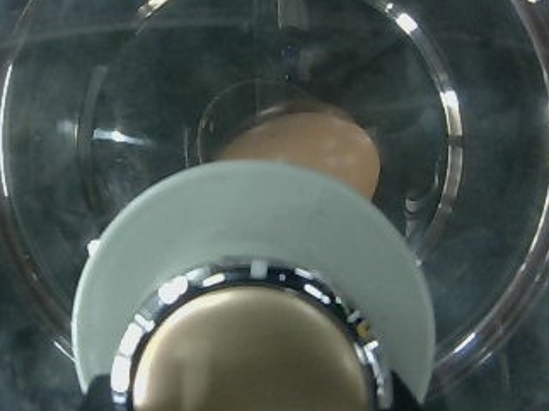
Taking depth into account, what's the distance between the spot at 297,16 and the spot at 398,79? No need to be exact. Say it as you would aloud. Four centimetres.
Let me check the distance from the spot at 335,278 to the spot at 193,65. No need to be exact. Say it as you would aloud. Fourteen centimetres.
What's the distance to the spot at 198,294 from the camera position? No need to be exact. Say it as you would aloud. Fourteen centimetres.
